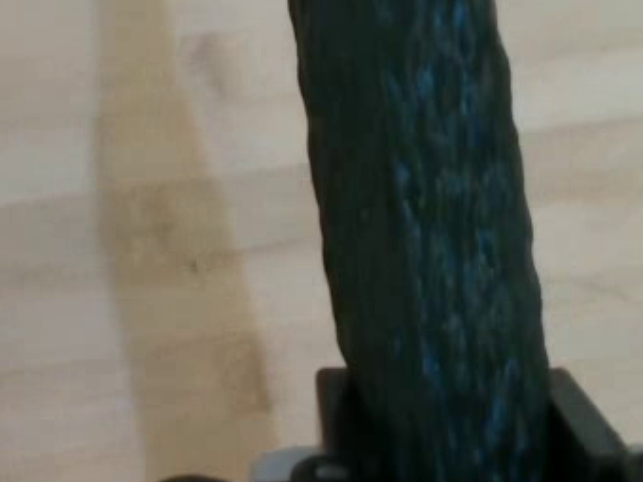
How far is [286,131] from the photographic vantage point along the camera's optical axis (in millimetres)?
338

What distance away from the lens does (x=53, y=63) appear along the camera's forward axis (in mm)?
331

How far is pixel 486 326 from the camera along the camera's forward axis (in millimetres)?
153

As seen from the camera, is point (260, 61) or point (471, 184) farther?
point (260, 61)

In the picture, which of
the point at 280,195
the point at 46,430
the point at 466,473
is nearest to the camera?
the point at 466,473

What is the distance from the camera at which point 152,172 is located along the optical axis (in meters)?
0.324

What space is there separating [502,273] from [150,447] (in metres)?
0.164

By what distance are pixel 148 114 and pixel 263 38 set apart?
4.5cm

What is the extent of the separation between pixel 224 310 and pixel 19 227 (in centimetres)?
6.1

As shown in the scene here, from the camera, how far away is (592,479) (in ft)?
0.473

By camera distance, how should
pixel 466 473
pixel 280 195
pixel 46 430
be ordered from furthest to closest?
pixel 280 195
pixel 46 430
pixel 466 473

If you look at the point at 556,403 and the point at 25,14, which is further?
the point at 25,14

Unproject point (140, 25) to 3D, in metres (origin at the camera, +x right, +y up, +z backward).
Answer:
(-0.054, 0.065, -0.341)

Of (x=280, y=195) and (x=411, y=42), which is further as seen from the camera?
(x=280, y=195)

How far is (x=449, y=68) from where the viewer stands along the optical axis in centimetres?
15.3

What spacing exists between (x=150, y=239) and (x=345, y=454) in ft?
0.597

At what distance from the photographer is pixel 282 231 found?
1.070ft

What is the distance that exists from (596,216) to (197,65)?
127mm

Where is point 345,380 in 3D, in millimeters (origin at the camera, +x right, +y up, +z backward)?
(3, -20, -167)

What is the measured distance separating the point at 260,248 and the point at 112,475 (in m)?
0.075

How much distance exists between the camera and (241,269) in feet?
1.045

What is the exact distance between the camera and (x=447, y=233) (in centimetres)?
15.2

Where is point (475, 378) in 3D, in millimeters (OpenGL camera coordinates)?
(20, -18, -153)
